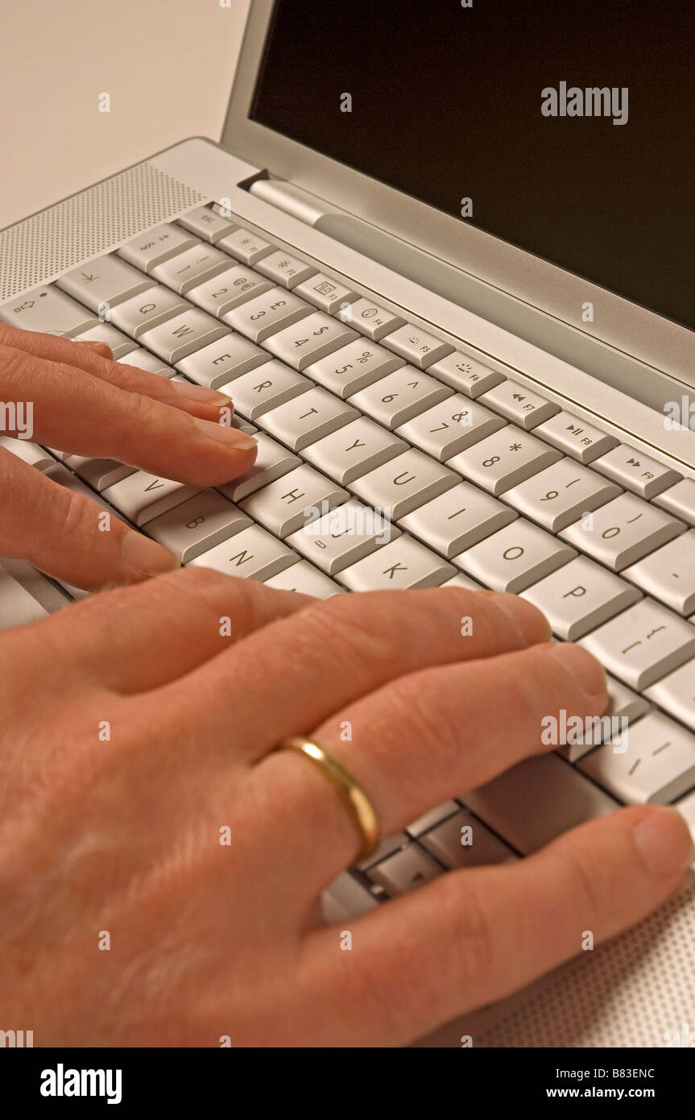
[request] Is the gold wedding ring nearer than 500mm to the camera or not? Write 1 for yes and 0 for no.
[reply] 1
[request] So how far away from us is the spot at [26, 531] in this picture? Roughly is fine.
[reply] 287mm
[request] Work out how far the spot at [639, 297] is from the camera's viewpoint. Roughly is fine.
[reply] 304mm
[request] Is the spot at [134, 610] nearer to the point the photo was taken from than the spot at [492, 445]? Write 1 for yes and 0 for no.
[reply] 1
